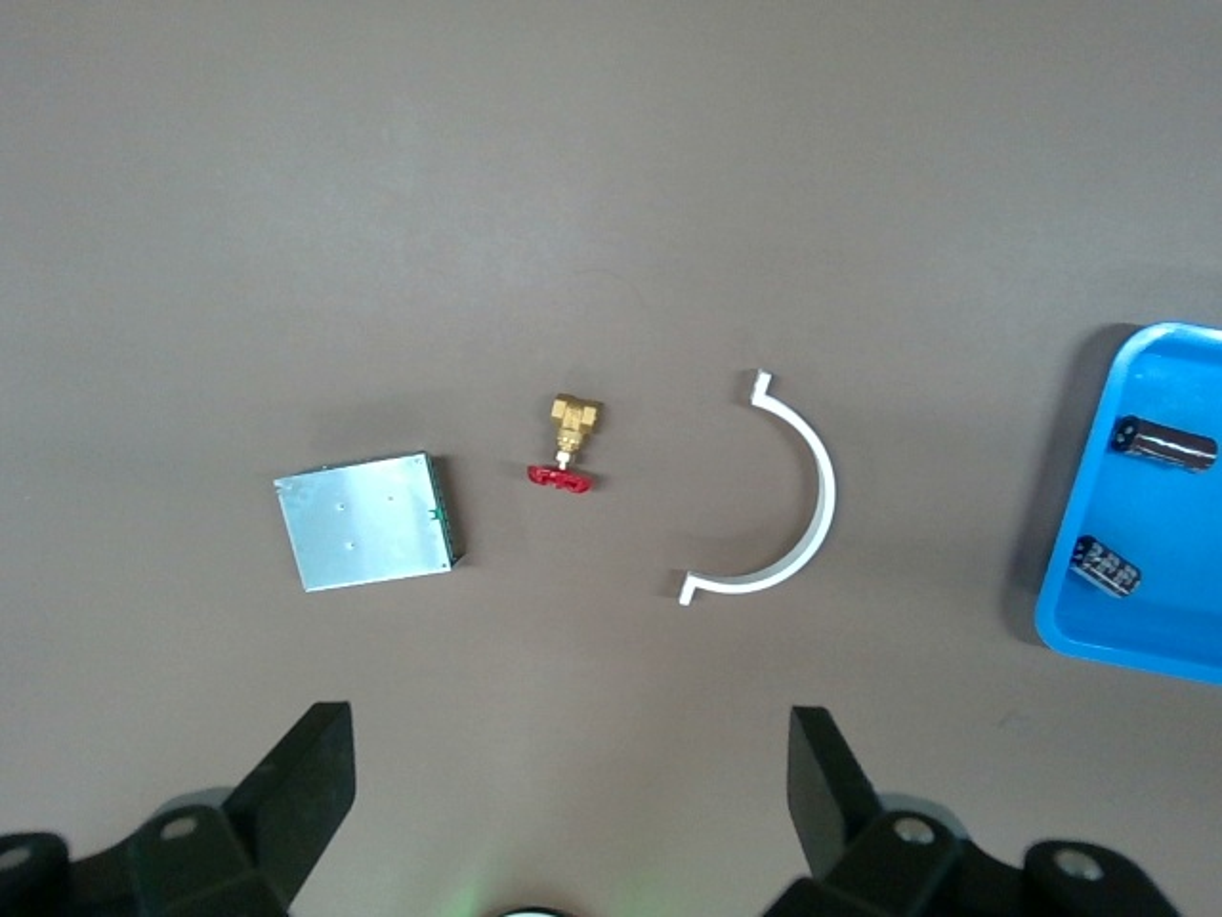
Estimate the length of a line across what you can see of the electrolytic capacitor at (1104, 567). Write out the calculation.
True span: about 5.3 cm
Endpoints: (1075, 548), (1135, 588)
Span in the image = sqrt((1135 - 1075)^2 + (588 - 548)^2) = 72 px
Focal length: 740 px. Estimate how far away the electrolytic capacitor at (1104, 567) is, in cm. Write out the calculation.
Depth = focal length * true span / span in the image = 740 * 5.3 / 72 = 54.5 cm
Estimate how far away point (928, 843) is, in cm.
10.1
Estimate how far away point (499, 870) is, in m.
0.697
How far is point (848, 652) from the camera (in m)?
0.626
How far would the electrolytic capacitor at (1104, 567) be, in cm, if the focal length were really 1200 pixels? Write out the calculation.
Depth = focal length * true span / span in the image = 1200 * 5.3 / 72 = 88.3 cm
